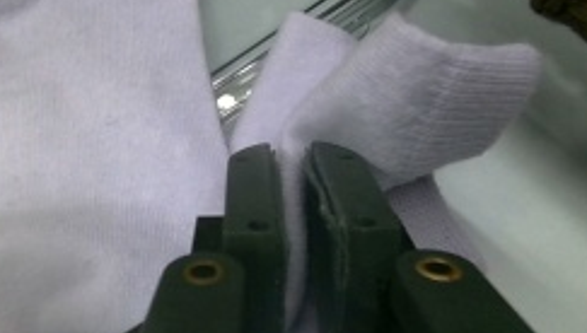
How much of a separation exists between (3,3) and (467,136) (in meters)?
0.131

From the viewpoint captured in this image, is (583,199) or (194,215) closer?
(194,215)

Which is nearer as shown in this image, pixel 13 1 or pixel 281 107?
pixel 281 107

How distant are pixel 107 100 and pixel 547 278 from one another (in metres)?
0.106

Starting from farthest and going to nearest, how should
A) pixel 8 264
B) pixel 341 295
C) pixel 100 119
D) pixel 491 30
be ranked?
pixel 491 30, pixel 100 119, pixel 8 264, pixel 341 295

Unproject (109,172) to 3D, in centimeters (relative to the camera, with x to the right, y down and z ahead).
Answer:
(-3.9, 0.1, 10.7)

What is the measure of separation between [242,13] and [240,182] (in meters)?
0.080

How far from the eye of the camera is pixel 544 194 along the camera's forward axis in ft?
0.412

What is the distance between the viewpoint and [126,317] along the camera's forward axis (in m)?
0.093

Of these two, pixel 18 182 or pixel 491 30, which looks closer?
pixel 18 182

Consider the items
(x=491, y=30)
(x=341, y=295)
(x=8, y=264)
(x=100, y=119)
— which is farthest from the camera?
(x=491, y=30)

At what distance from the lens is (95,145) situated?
112 millimetres

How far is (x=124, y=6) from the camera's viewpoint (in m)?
0.144

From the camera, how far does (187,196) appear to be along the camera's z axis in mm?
103

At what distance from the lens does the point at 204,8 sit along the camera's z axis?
15.1 centimetres

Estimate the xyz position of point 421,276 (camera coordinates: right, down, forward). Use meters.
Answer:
(0.016, 0.014, 0.067)

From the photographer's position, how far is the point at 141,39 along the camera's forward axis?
0.133m

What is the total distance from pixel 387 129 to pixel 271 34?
65 mm

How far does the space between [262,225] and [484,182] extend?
7.2 centimetres

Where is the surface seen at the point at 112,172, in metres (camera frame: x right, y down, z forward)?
(-0.038, 0.001, 0.107)

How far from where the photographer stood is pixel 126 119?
116 mm

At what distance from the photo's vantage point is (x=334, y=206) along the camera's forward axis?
0.079 meters
